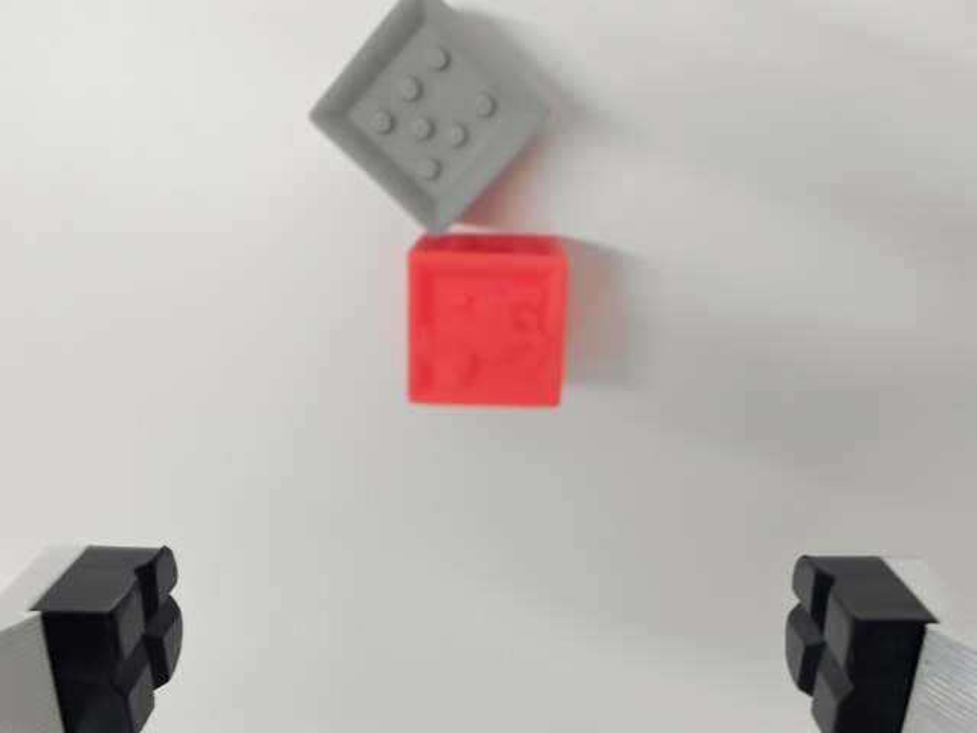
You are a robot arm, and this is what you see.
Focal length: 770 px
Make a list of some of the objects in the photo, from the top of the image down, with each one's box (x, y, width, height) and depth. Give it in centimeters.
1. gray block: [311, 0, 239, 232]; 24.7 cm
2. red block: [409, 234, 159, 172]; 26.4 cm

